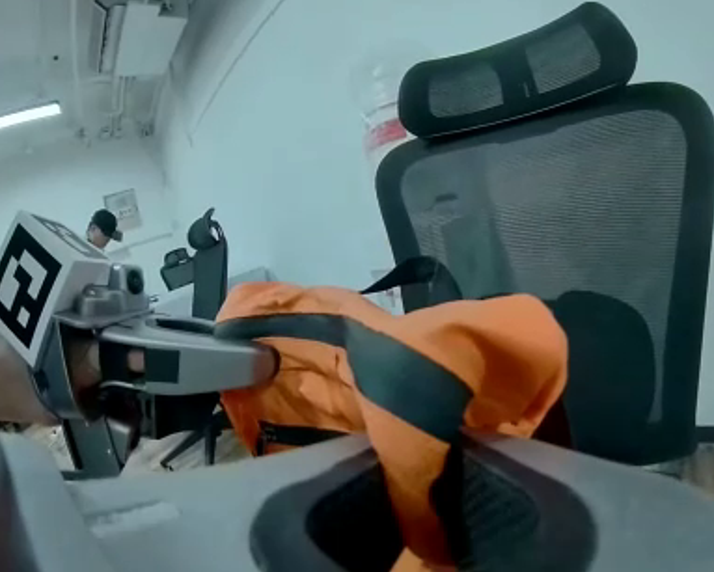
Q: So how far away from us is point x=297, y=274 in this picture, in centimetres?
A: Approximately 176.9 centimetres
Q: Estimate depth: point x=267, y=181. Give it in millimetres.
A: Approximately 1686 millimetres
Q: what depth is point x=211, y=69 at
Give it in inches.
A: Approximately 74.6 inches
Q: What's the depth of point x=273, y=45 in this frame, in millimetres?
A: Approximately 1278 millimetres
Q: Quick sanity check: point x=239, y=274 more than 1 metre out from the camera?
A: Yes
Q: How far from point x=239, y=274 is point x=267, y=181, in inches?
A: Approximately 25.6 inches
